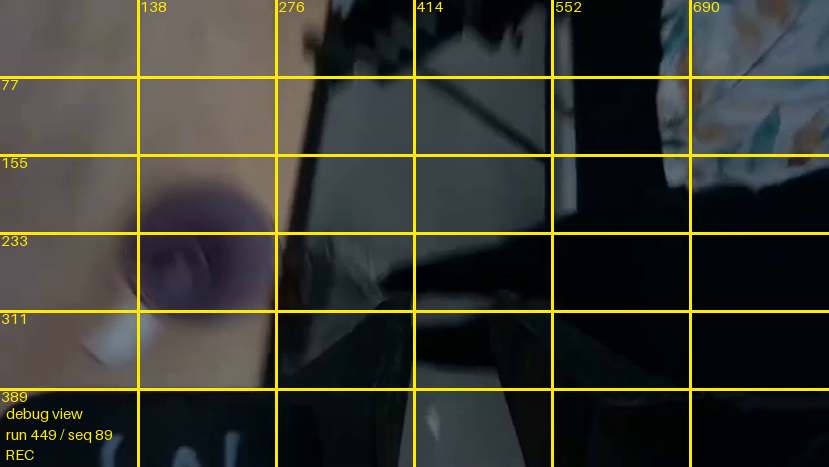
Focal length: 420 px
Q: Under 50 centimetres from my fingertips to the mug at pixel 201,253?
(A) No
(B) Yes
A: B
